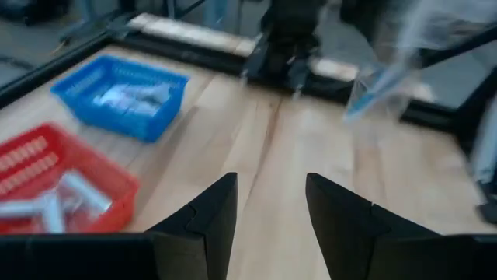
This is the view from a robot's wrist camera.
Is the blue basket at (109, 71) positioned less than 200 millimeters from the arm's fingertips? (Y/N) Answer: N.
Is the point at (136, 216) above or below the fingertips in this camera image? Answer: Below.
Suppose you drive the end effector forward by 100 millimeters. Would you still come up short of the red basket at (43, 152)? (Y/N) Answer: Y.
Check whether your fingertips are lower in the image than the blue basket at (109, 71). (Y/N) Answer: Y.
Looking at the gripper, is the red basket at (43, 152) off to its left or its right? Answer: left
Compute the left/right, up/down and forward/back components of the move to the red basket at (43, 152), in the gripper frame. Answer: 254 millimeters to the left, 55 millimeters down, 173 millimeters forward.
